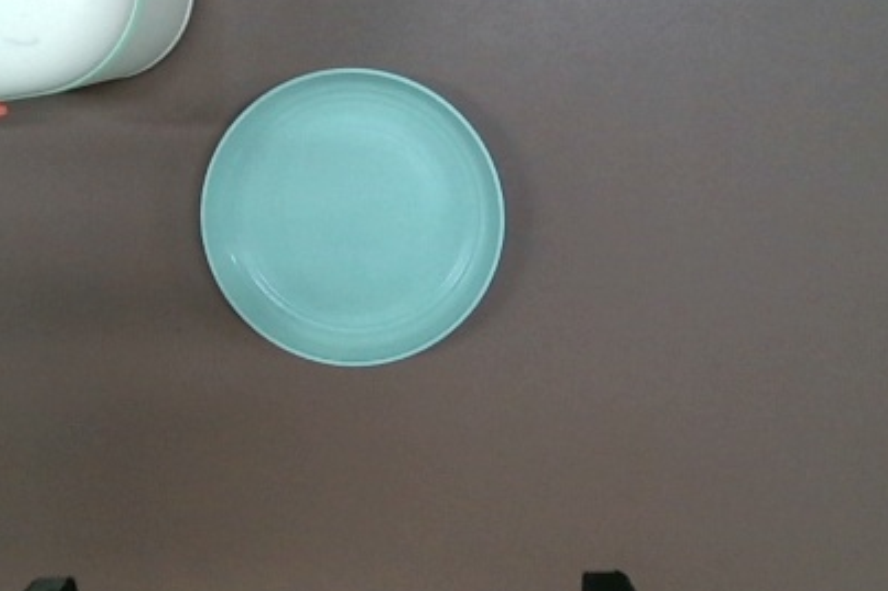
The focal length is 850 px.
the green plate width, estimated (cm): 20.0
